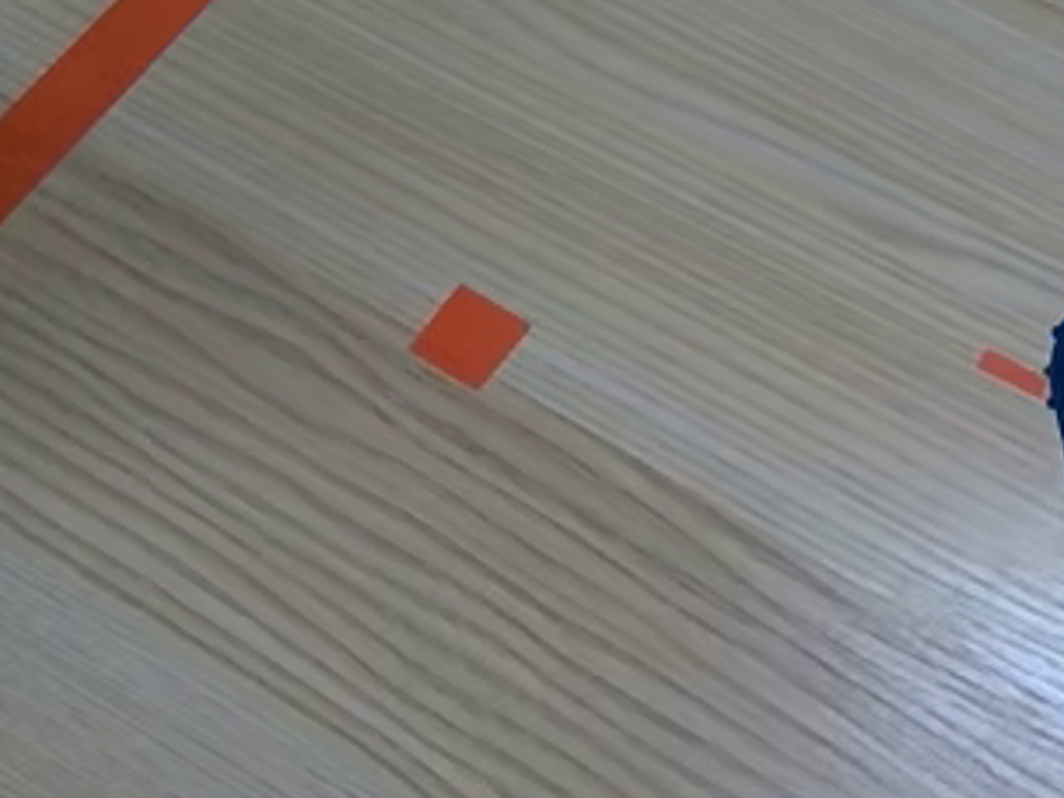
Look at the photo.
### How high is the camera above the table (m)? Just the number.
0.277

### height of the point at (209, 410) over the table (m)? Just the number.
0.000

